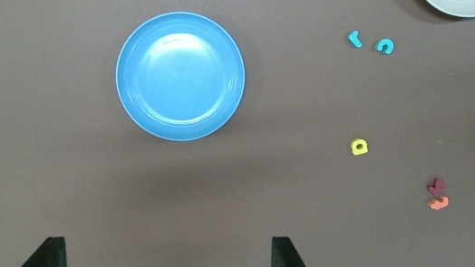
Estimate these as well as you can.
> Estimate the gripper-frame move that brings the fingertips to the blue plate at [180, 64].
Left 0.8 cm, then up 10.4 cm, then forward 39.7 cm
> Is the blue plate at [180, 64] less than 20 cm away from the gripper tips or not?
No
